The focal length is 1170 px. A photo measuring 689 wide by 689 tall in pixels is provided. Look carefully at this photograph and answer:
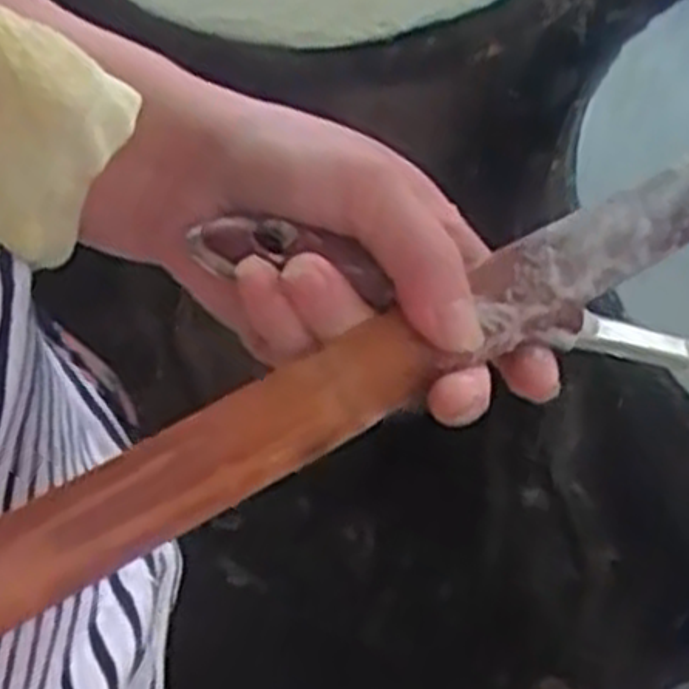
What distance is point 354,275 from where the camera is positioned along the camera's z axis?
335 mm

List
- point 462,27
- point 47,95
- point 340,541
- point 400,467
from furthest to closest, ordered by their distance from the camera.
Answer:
point 340,541 > point 400,467 > point 462,27 > point 47,95

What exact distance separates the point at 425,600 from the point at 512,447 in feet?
1.190

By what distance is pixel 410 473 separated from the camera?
46.74 inches

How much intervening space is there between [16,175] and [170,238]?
8.3 cm

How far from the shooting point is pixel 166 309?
4.033 feet

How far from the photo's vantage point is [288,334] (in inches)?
13.02

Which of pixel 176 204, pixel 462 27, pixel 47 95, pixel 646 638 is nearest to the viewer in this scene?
pixel 47 95

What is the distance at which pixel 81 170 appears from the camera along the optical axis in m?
0.282

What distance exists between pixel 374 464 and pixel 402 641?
0.310m

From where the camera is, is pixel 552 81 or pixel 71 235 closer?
pixel 71 235

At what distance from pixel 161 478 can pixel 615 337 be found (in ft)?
0.510

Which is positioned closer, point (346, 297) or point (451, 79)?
point (346, 297)

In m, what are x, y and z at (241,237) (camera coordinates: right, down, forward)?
(-0.029, -0.030, 0.328)

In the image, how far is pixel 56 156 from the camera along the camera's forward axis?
0.275 metres

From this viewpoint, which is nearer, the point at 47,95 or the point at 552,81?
the point at 47,95

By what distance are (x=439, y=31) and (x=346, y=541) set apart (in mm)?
852

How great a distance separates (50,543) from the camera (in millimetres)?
290

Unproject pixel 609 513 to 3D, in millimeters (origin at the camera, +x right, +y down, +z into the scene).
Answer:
(170, 108, 756)

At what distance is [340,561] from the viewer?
1.433 meters

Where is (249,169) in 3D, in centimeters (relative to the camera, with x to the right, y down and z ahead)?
(-2.8, -5.1, 33.8)

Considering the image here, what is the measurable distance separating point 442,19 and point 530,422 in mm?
476

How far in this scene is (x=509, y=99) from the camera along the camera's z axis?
2.554 feet
